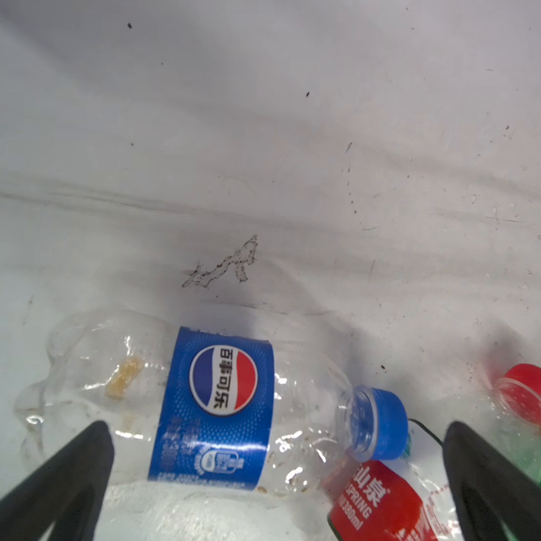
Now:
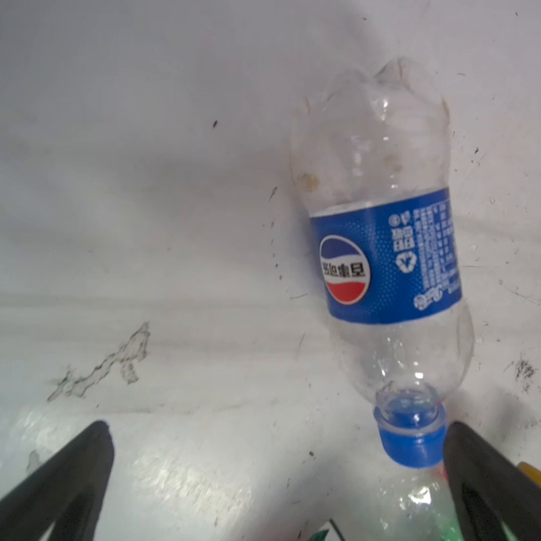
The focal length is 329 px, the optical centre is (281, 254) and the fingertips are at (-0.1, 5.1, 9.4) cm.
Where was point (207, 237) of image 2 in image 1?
[300, 175]
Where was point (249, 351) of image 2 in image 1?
[331, 268]
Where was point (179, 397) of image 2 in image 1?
[277, 299]
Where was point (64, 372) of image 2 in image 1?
[195, 266]
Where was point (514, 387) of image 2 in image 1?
out of view
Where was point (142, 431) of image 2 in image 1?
[248, 322]
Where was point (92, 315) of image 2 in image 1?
[218, 225]
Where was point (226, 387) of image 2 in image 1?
[313, 296]
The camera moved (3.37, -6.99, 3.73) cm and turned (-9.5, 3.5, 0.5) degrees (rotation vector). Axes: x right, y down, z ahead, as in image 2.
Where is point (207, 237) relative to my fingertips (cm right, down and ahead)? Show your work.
Same point in image 1: (300, 175)
Lens distortion: small
With the camera's turn undone = (300, 175) rotated by (9.5, -3.5, -0.5) degrees = (279, 114)
Disparity in y = 114 - 237 = -123 px
Pixels from centre = 114 - 254 = -140 px
Depth = (focal length × move down - pixels from centre × move ahead) / disparity = (329 × (-6.99) - (-140) × 3.73) / (-123) = (-2299.71 - (-522.2)) / (-123) = -1777.51 / (-123) = 14.5 cm
Right of the camera = (x - centre x) × depth / focal length = (207 - 281) × 14.5 / 329 = -3.3 cm
Down from the camera = (y - centre y) × depth / focal length = (237 - 254) × 14.5 / 329 = -0.7 cm
From the fingertips = (right, down, depth) - fingertips = (-3.3, -0.7, 14.5) - (-0.1, 5.1, 9.4) = (-3.2, -5.8, 5.1) cm
Between the fingers? no
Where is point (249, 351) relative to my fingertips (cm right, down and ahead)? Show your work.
Same point in image 1: (331, 268)
Lens distortion: small
With the camera's turn undone = (331, 268) rotated by (9.5, -3.5, -0.5) degrees = (311, 213)
Disparity in y = 213 - 351 = -138 px
Pixels from centre = 213 - 254 = -41 px
Depth = (focal length × move down - pixels from centre × move ahead) / disparity = (329 × (-6.99) - (-41) × 3.73) / (-138) = (-2299.71 - (-152.93)) / (-138) = -2146.78 / (-138) = 15.6 cm
Right of the camera ≈ -1.5 cm
Down from the camera ≈ 4.3 cm
From the fingertips = (right, down, depth) - fingertips = (-1.5, 4.3, 15.6) - (-0.1, 5.1, 9.4) = (-1.4, -0.8, 6.2) cm
Between the fingers? no
